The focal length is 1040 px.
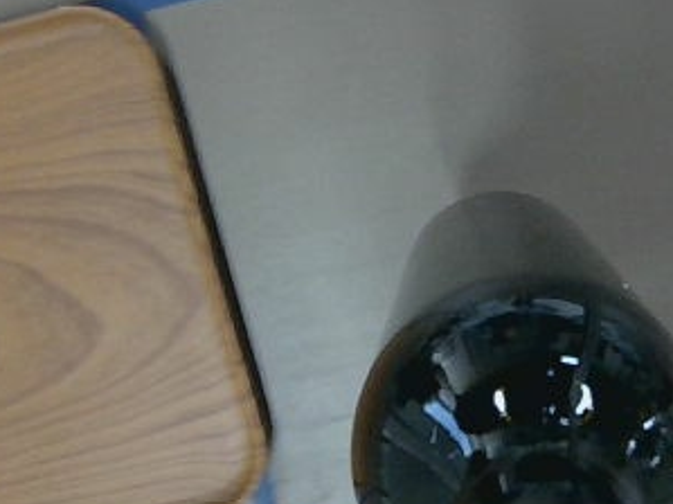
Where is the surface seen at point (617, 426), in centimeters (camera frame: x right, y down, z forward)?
(5.2, 3.2, 18.8)

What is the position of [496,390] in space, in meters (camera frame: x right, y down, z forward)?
(0.029, 0.026, 0.191)

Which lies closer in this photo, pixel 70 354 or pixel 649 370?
pixel 649 370

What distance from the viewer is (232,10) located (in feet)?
1.459

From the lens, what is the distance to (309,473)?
18.19 inches

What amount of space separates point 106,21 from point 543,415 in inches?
12.70

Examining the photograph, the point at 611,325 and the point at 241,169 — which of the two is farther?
the point at 241,169

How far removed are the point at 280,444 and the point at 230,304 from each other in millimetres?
64

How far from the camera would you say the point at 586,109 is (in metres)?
0.431

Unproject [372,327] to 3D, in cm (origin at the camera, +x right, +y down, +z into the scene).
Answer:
(1.6, 3.2, 44.7)

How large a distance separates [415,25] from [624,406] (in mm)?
278

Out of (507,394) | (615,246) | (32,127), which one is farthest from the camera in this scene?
(32,127)

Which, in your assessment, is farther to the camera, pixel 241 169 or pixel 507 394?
pixel 241 169

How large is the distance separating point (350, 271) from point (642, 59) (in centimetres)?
15.3

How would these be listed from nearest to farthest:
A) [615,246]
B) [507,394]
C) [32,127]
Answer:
[507,394]
[615,246]
[32,127]

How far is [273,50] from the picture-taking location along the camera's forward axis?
0.445m

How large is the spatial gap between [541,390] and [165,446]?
0.312 meters

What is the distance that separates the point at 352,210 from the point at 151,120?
0.307 ft

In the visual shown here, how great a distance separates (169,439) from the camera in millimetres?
473

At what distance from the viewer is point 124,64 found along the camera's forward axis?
454mm

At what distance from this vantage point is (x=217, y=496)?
1.537 feet

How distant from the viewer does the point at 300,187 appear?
17.66 inches

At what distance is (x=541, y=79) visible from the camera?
1.419 feet
